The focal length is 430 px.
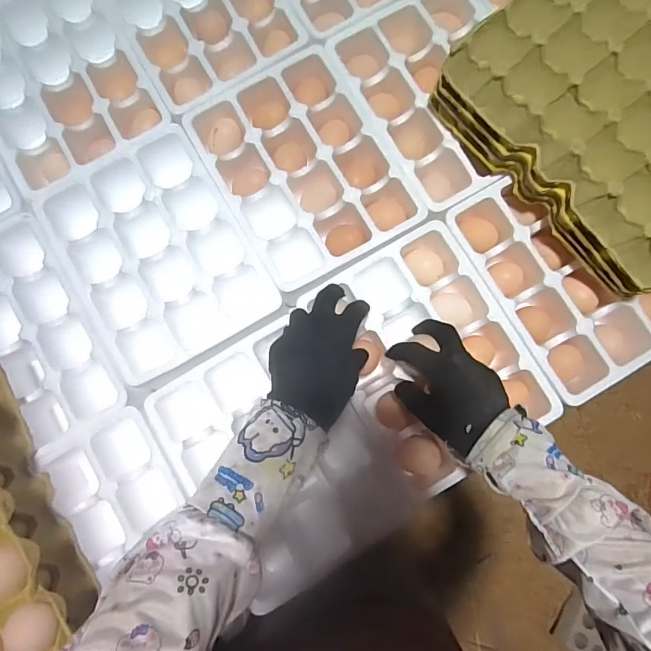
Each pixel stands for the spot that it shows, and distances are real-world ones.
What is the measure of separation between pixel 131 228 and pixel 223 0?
0.295 m

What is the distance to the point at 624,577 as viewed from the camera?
0.286 meters

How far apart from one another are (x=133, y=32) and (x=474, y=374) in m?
0.540

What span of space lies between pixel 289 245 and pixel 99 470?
29.9 cm

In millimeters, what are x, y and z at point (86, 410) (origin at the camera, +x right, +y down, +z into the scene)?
(-246, 88, 445)

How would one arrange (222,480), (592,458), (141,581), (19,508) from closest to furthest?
(141,581) < (222,480) < (19,508) < (592,458)

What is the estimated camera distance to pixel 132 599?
9.64 inches

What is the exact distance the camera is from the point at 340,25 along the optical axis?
1.655 ft

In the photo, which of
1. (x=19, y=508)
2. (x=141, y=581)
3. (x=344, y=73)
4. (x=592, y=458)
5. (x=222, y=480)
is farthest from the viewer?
(x=592, y=458)

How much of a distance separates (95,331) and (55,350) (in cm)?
4.9

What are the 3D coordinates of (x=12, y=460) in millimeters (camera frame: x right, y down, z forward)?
(-301, 130, 415)

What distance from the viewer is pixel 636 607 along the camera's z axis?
0.917 feet

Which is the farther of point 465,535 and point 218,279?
point 465,535

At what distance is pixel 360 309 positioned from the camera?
15.95 inches

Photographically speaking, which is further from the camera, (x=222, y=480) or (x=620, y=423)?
(x=620, y=423)

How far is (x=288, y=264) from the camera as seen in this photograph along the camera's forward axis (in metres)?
0.463

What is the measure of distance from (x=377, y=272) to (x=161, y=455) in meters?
0.293

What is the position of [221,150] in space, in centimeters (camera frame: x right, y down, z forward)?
(-12.4, -20.9, 51.5)

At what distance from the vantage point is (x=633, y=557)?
288 millimetres

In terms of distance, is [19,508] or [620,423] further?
[620,423]

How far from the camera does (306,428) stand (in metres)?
0.317

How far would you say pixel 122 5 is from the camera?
53.0cm

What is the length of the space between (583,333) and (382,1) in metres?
0.447
